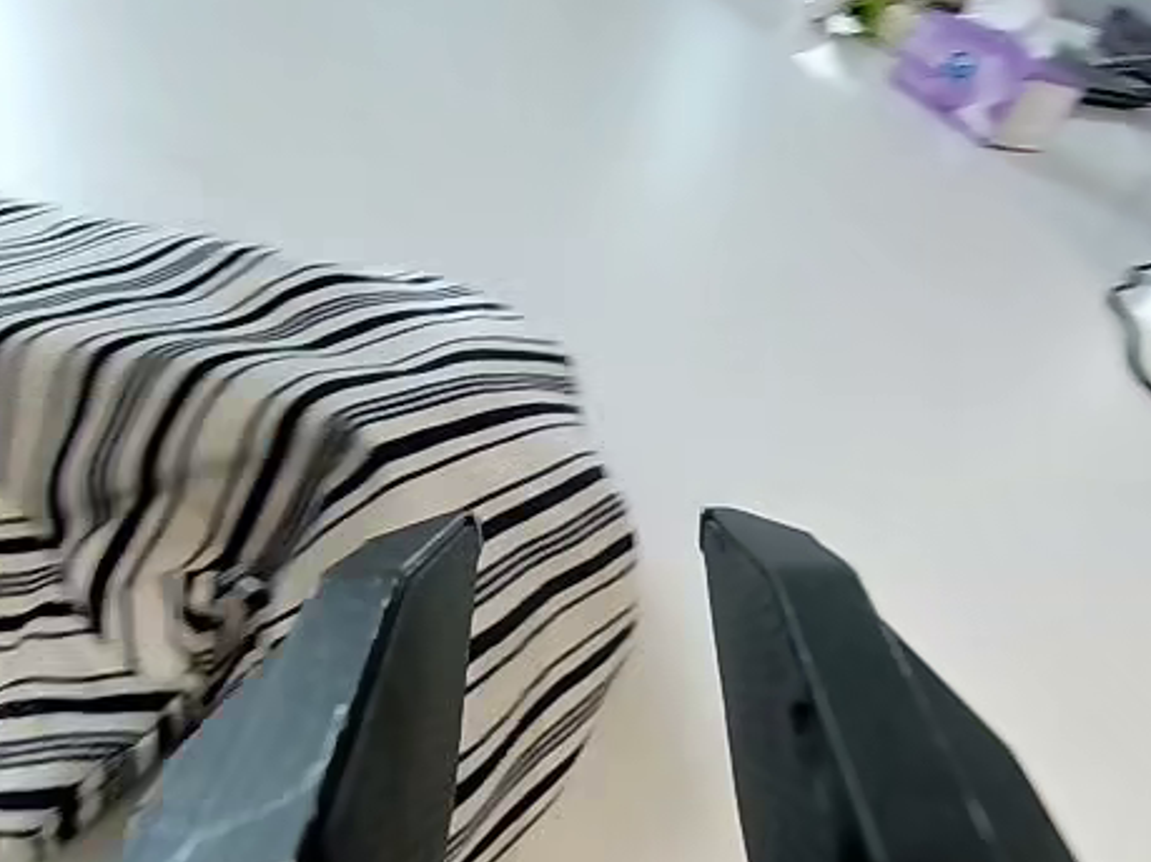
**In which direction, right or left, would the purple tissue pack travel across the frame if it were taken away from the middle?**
right

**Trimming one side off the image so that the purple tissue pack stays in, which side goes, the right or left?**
left

